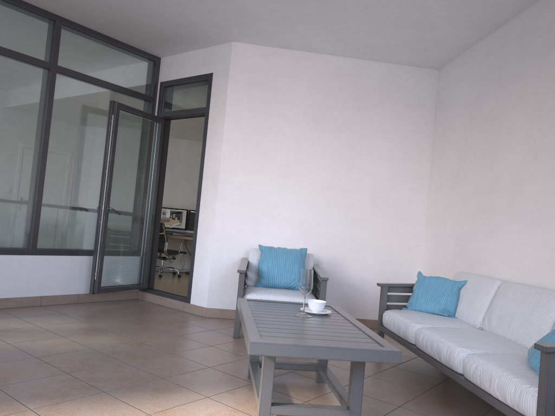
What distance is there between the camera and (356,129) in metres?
5.21

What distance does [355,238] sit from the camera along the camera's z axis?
517cm

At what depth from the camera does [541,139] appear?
137 inches

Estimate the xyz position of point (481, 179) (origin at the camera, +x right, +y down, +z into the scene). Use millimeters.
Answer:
(1797, -255, 4232)

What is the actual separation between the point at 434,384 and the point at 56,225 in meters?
3.85

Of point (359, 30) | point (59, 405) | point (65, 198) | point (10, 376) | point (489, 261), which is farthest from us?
point (65, 198)

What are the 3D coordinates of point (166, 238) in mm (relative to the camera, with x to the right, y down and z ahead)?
(-2009, 542, 8668)

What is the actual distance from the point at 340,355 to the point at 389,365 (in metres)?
1.75

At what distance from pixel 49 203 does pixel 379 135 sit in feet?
11.5

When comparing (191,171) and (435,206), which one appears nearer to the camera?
(435,206)

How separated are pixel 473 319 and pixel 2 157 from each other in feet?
14.2

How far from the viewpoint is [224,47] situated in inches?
202

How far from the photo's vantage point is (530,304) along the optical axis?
9.99ft

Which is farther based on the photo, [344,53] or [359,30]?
[344,53]

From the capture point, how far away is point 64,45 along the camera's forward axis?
16.1 feet

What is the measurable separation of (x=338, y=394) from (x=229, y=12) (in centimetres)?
339

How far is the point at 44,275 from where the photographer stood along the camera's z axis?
4.78 m

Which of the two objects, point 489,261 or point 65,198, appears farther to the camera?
point 65,198

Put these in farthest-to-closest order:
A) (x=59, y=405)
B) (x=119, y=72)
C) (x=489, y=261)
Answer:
1. (x=119, y=72)
2. (x=489, y=261)
3. (x=59, y=405)

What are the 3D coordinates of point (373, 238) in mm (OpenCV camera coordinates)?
(1034, 325, 5193)

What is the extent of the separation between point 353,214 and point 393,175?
2.04ft

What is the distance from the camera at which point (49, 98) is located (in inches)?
188

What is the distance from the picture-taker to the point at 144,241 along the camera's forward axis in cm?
556
